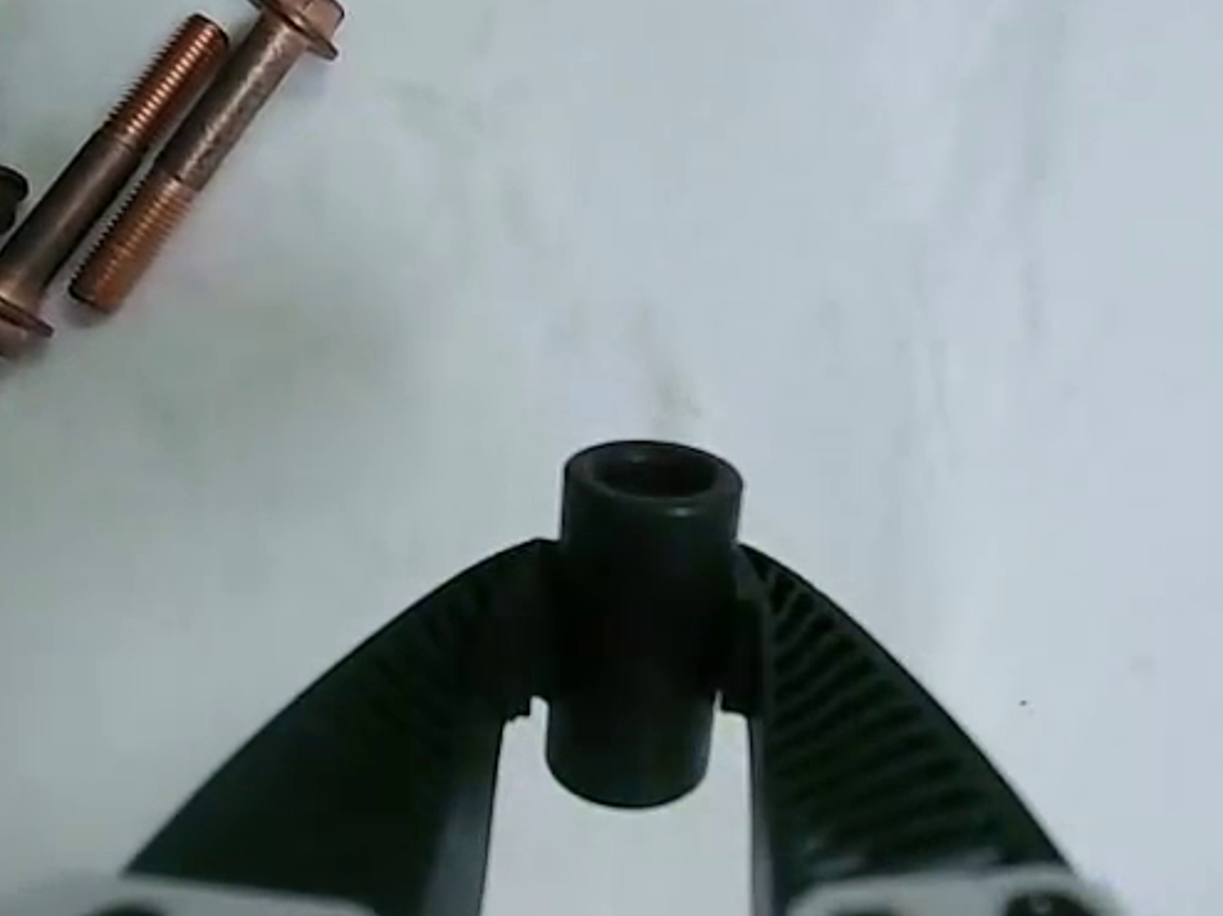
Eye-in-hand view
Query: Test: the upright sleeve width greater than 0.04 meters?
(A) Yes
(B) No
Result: B
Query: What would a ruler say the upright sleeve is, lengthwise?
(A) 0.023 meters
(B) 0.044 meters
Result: B
